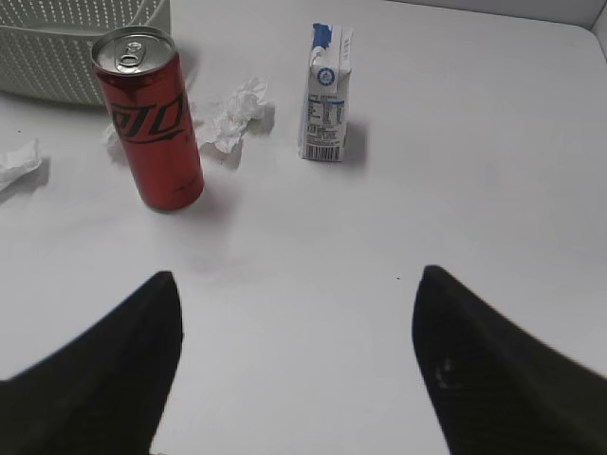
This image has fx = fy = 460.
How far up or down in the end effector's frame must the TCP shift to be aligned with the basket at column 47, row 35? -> 0.044 m up.
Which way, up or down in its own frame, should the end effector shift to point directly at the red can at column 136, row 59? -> Up.
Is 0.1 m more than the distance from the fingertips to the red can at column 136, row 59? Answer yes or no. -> No.
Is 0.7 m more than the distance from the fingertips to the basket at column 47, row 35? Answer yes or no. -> Yes.
